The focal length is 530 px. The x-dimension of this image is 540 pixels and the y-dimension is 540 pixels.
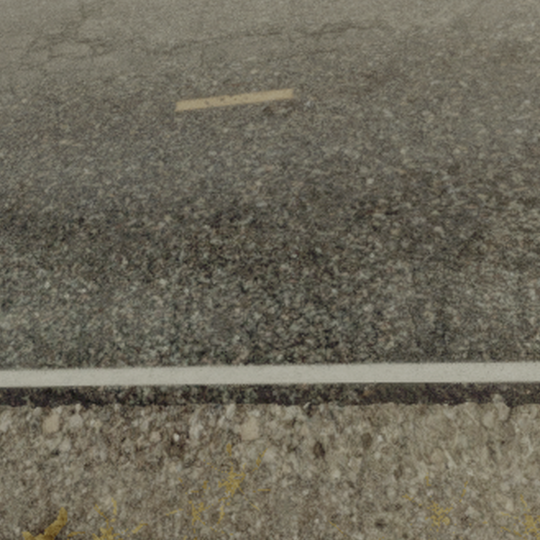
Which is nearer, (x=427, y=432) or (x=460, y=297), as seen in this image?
(x=427, y=432)

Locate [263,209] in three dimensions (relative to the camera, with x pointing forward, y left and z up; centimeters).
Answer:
(573, 8, 65)

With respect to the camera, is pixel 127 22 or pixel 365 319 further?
pixel 127 22

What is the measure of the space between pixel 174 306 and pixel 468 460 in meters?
3.02

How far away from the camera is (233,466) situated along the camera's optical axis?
4547 mm

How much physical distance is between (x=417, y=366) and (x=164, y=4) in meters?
6.86

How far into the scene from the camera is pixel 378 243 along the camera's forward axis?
17.4 ft

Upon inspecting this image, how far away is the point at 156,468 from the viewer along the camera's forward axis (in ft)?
15.2

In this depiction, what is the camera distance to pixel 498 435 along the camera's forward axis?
14.3ft

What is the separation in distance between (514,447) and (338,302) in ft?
6.22

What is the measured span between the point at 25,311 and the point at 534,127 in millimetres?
5772

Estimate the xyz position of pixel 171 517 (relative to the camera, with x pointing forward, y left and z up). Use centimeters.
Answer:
(440, 85, -213)

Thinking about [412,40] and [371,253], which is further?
[412,40]

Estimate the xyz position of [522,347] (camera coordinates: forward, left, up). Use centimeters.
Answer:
(457, -217, -67)

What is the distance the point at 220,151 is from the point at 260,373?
2811mm

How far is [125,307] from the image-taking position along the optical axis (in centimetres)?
538

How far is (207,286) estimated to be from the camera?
17.6ft

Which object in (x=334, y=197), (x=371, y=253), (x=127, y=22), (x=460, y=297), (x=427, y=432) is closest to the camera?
(x=427, y=432)

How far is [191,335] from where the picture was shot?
511 centimetres

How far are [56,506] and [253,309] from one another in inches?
99.7

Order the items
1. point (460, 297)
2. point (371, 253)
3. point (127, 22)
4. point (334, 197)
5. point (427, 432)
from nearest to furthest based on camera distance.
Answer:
1. point (427, 432)
2. point (460, 297)
3. point (371, 253)
4. point (334, 197)
5. point (127, 22)

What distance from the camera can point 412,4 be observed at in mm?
7200

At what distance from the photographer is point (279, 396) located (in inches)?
187
